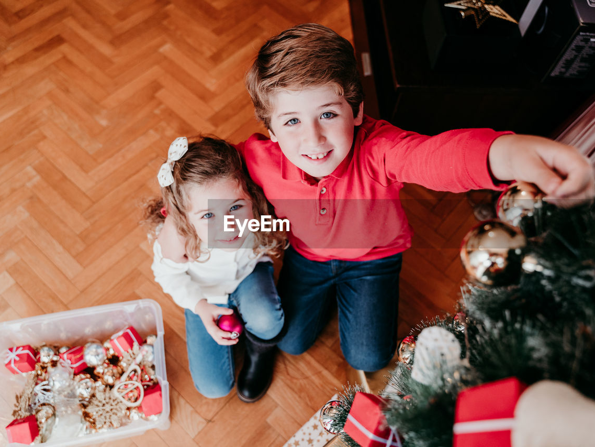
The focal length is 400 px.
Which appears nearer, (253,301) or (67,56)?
(253,301)

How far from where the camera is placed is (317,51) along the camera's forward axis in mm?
699

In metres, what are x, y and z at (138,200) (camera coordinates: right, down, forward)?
(-0.53, -0.08, 1.34)

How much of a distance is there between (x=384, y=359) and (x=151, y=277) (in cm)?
75

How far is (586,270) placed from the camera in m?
0.29

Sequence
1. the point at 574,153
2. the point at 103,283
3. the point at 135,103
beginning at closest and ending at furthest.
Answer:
the point at 574,153 < the point at 103,283 < the point at 135,103

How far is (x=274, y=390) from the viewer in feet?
3.67

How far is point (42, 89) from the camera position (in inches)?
60.0

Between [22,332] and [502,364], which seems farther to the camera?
[22,332]

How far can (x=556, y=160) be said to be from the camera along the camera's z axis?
1.23ft

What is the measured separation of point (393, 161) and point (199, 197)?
0.40 metres

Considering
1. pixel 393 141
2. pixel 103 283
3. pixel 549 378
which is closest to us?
pixel 549 378

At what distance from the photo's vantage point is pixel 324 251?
1.00 metres

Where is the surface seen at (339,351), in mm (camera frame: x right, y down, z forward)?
(126, 379, 1169)

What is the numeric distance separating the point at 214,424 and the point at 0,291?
0.77 m

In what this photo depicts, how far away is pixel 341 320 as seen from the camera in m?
1.11

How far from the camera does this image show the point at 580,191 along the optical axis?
1.10 feet

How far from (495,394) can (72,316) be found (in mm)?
1098

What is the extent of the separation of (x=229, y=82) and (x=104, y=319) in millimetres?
952

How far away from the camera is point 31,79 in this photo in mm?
1540

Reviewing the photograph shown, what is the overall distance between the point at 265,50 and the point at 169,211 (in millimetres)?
403

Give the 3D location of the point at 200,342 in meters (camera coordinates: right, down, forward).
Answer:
(-0.26, 0.32, 1.05)

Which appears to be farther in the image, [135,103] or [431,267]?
[135,103]
